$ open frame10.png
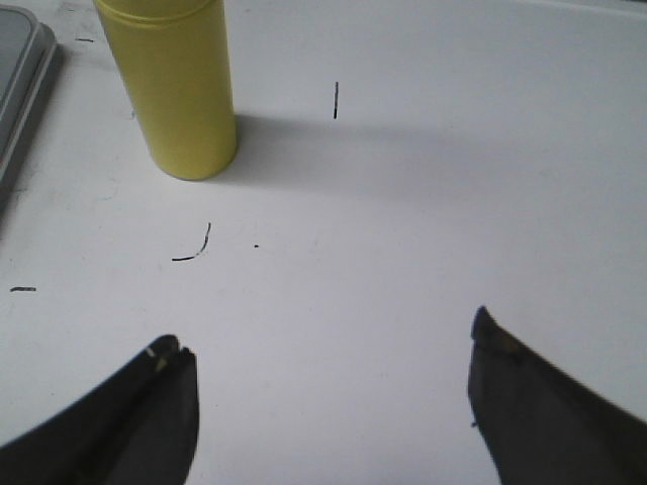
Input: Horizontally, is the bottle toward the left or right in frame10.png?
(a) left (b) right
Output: (a) left
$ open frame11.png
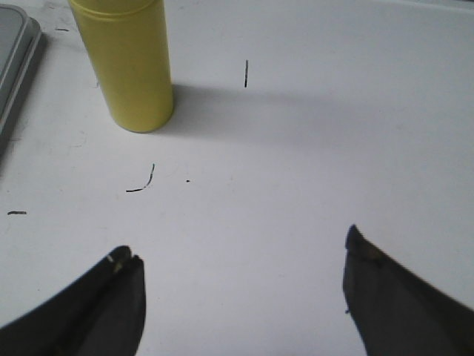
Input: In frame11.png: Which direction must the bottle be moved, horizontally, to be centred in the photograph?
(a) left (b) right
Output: (b) right
